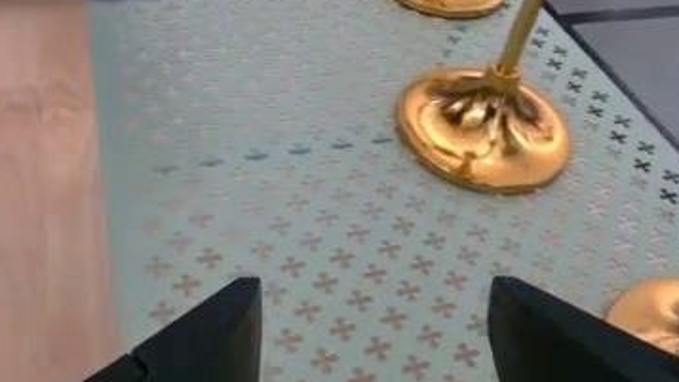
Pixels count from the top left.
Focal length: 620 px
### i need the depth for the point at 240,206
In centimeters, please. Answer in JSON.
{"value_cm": 20.1}

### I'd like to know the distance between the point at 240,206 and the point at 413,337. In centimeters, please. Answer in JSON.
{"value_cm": 6.9}

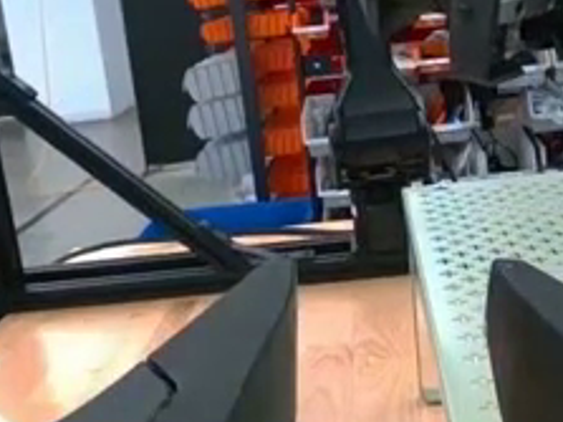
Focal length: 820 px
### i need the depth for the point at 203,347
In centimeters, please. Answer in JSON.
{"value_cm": 7.9}

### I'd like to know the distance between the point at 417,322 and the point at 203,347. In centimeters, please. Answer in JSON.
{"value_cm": 57.7}

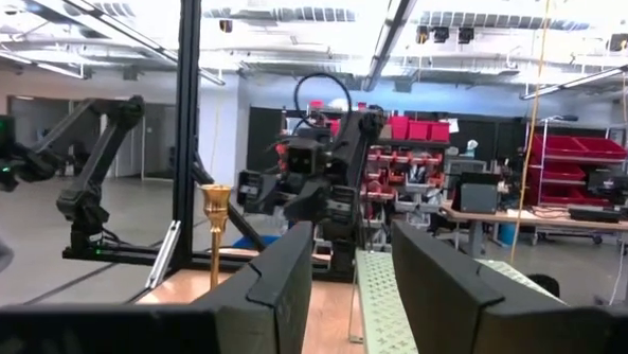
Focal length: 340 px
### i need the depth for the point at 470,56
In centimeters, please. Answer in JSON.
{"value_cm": 439.4}

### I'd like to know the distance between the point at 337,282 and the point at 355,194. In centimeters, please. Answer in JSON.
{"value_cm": 33.1}

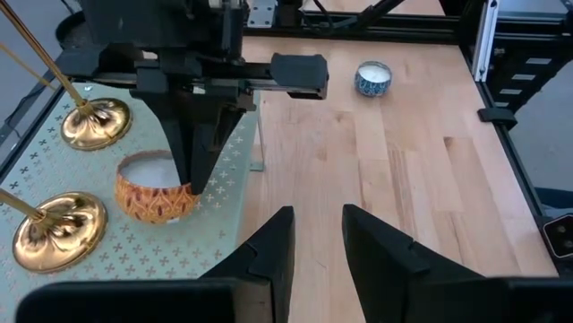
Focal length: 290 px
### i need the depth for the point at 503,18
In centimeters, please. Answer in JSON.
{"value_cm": 61.6}

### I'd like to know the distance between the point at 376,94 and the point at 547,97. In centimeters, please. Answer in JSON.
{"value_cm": 171.3}

